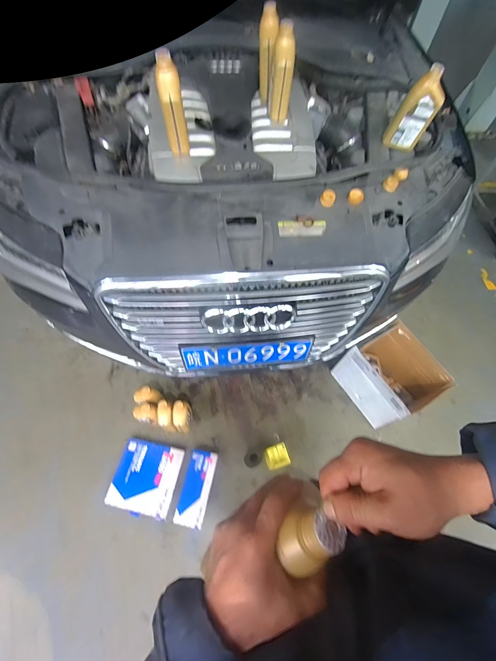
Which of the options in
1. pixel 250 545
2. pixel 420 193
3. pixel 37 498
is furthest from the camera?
pixel 37 498

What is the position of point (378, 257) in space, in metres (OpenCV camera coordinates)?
(0.389, -0.217, 0.885)

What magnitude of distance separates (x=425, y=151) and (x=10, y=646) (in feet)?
7.22

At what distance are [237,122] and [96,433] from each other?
1.37 m

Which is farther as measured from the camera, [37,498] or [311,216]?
[37,498]

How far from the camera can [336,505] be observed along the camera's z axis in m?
0.26

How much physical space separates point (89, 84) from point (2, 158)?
39.2 cm

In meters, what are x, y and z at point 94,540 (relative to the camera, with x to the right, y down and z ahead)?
(-0.605, 0.827, 1.164)

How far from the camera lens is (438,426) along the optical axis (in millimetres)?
1383

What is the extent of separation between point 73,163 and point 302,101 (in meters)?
0.79

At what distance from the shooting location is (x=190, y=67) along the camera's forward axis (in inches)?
42.02

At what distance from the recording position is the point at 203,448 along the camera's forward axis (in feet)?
4.24

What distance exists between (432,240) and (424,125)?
0.35m

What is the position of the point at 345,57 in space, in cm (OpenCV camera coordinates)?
(36.3, -102.1, 110.6)

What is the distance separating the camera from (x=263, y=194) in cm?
86.1

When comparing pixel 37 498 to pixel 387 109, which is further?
pixel 37 498

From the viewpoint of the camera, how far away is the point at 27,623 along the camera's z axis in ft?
3.37

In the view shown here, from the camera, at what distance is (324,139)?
42.13 inches

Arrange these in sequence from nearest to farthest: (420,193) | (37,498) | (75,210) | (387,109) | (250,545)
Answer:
(250,545)
(75,210)
(420,193)
(387,109)
(37,498)

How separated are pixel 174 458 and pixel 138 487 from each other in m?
0.17

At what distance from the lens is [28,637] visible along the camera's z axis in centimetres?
101.3

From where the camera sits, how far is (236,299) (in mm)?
833
